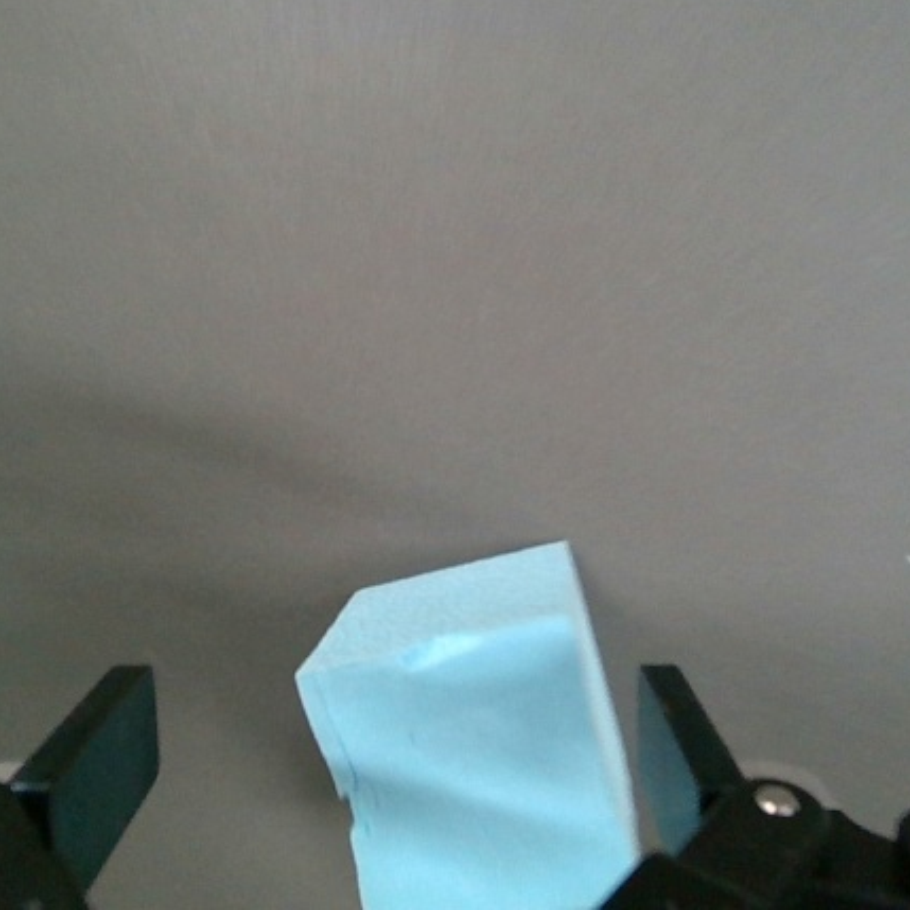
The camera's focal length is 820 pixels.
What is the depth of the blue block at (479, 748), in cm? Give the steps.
Physical span ≈ 6.1 cm
Endpoints: (335, 784), (613, 715)
Span in the image = √((613 − 335)² + (784 − 715)²) = 286 px
Depth = focal length × physical span ÷ span in the image = 820 × 6.1 ÷ 286 = 17.5 cm
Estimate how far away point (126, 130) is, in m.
0.219
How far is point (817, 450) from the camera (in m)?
0.211
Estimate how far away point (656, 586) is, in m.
0.218
